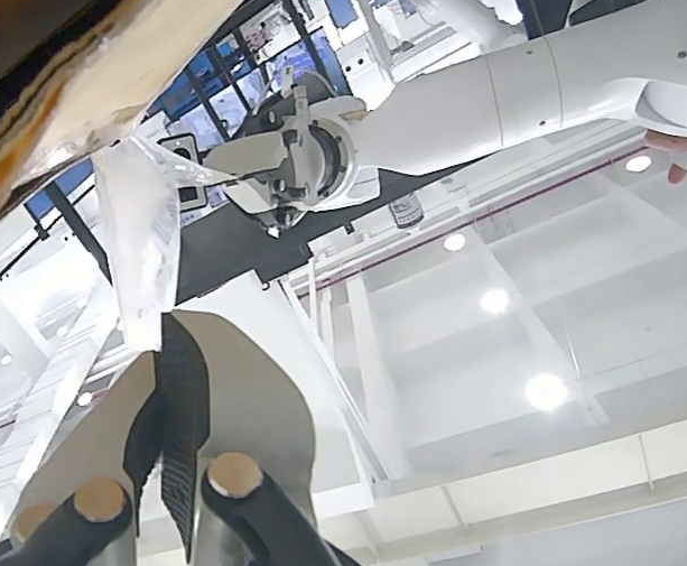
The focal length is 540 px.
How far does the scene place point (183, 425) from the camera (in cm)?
9.7

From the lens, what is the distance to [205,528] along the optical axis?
0.077m

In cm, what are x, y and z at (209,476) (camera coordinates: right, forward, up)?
(-2.0, 7.7, -3.0)

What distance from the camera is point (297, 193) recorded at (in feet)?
1.443

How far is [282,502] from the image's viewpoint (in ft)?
0.253

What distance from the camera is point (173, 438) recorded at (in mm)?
98

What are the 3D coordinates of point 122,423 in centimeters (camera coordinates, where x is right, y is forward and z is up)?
(-3.9, 8.9, -2.6)

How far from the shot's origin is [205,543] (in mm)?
78

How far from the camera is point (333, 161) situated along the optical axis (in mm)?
492

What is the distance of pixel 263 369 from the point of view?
3.90 inches

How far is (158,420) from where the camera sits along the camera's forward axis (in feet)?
0.321
